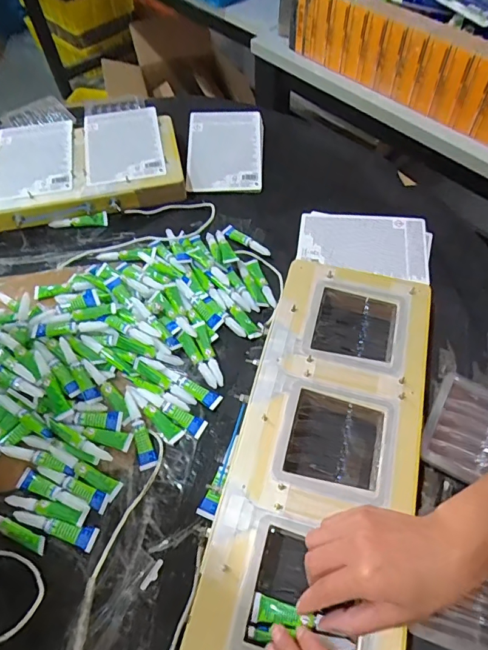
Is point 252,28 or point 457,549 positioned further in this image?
point 252,28

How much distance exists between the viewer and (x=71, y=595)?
0.399m

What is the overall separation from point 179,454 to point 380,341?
0.828 ft

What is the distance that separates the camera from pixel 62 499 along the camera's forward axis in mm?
429

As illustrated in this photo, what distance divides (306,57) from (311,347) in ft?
2.163

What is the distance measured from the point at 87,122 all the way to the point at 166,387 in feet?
1.593

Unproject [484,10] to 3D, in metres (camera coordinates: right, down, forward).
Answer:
(0.383, -0.501, 0.702)

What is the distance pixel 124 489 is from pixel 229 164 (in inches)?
19.39

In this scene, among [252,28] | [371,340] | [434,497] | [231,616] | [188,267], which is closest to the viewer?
[231,616]

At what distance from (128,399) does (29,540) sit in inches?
6.13

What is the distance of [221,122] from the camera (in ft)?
2.375

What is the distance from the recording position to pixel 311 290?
1.717 feet

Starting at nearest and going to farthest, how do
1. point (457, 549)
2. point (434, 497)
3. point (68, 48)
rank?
point (457, 549) → point (434, 497) → point (68, 48)

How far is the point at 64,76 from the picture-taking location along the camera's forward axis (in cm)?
211.3

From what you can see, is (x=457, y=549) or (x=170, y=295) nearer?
(x=457, y=549)

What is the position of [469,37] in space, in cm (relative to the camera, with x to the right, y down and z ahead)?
(34.8, -44.5, 68.2)

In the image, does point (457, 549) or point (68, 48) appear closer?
point (457, 549)

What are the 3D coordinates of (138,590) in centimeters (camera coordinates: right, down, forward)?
(-9.4, 23.9, 39.6)

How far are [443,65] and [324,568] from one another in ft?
2.299

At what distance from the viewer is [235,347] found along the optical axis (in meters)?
0.529

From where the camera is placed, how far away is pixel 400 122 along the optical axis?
0.746 metres

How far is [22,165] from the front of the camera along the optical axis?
2.140 feet

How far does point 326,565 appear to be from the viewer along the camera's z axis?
33.0 centimetres
